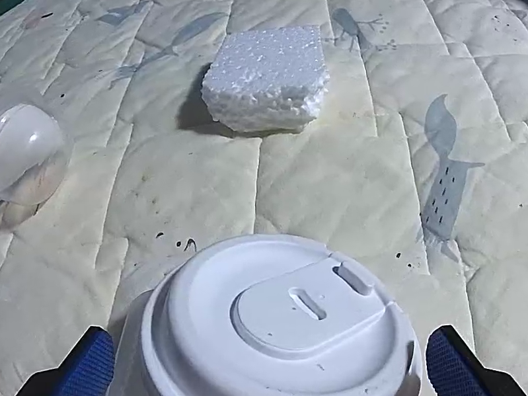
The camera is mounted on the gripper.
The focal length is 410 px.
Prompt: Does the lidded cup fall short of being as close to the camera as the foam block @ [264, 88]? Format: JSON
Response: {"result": "no"}

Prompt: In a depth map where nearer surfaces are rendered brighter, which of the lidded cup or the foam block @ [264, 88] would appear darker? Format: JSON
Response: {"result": "the foam block"}

